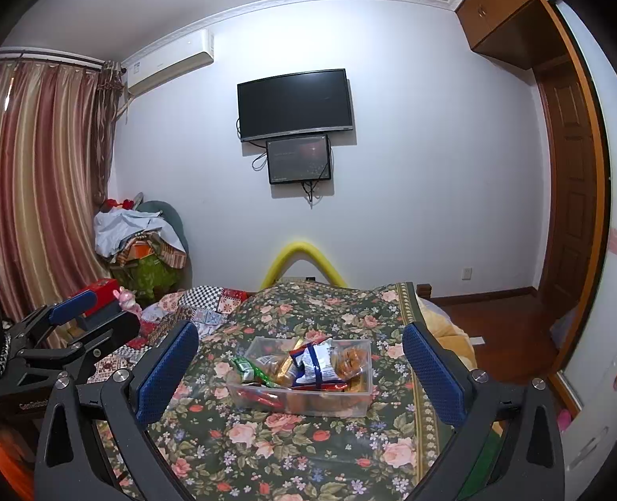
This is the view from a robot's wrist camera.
Need depth of the point at x=284, y=115 from the camera. Measure in m. Roughly is fine. Format: JSON Answer: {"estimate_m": 1.3}
What distance separates the point at x=344, y=247 from the camera? Measure in m. Roughly is fine. Format: JSON Answer: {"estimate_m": 1.6}
What's the z-distance of the point at x=341, y=201 from the camera? Measure in m. Roughly is fine. Format: JSON Answer: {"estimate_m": 1.5}
How far is the point at x=195, y=402 from the point at x=255, y=60? Measure in m. Roughly is fine. Format: JSON Answer: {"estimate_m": 1.9}
